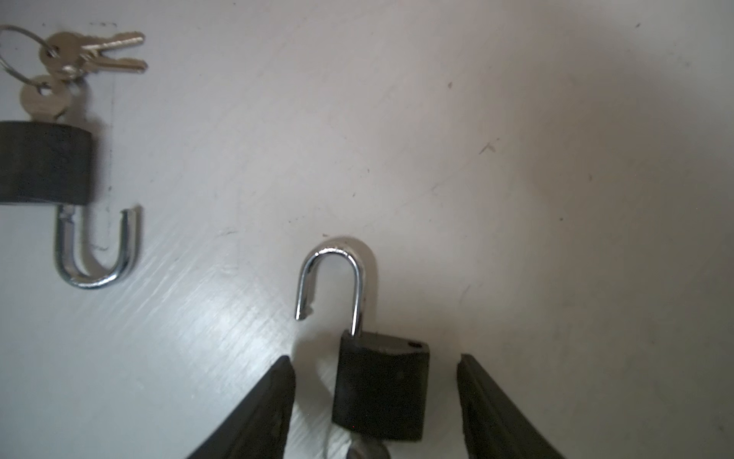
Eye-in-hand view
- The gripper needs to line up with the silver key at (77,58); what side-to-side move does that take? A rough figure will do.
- 12 cm to the left
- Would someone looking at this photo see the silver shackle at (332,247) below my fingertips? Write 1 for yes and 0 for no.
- 0
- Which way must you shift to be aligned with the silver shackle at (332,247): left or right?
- left
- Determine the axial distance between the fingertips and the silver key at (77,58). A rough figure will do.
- about 6 cm
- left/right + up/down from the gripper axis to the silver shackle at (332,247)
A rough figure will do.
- 2 cm to the left; 3 cm up
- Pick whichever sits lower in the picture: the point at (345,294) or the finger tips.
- the finger tips
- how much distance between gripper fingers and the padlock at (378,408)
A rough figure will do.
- about 1 cm
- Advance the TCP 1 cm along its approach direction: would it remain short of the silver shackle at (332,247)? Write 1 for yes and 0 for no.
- 1
